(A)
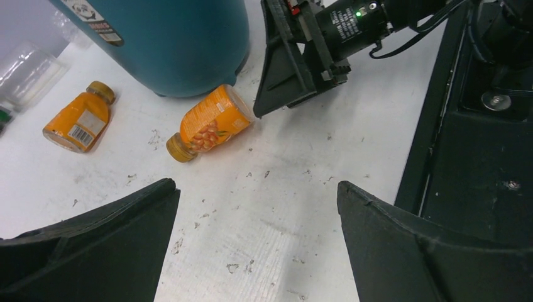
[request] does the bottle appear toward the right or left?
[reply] left
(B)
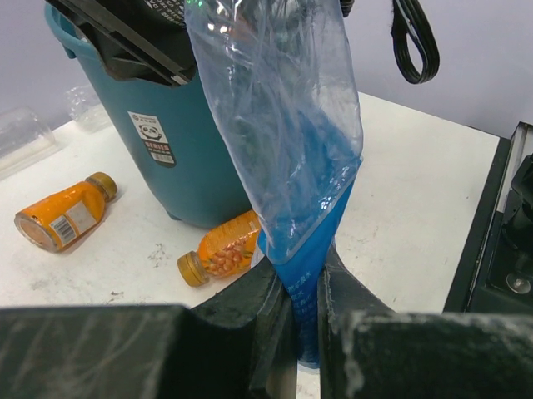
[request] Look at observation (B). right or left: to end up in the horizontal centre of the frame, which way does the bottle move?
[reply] right
